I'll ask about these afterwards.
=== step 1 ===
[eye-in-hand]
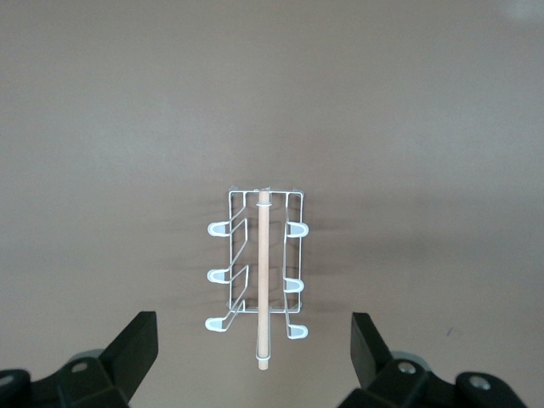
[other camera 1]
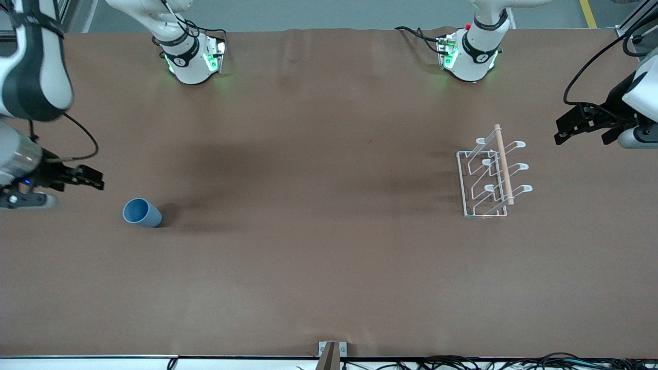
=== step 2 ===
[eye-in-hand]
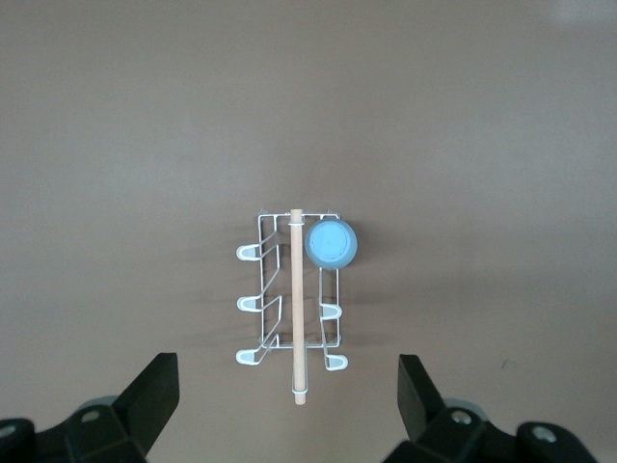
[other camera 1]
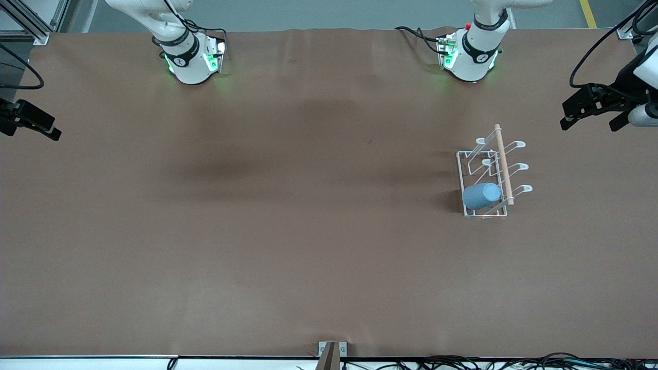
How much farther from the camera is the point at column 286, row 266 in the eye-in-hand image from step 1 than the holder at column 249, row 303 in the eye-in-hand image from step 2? 130 mm
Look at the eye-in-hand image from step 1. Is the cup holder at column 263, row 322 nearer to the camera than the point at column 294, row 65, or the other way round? The cup holder at column 263, row 322
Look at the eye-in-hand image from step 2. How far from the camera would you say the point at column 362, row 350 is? Around 651 mm
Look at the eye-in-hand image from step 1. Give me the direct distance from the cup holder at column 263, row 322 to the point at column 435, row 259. Around 365 mm
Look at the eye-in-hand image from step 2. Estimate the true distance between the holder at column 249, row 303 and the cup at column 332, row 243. Around 133 mm
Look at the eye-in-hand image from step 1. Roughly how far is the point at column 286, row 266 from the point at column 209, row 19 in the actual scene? Around 456 mm
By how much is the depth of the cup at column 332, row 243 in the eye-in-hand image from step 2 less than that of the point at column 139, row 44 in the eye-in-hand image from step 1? 95 mm
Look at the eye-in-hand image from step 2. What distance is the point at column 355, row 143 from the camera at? Around 615 mm
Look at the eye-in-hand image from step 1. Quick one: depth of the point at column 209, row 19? Around 562 mm
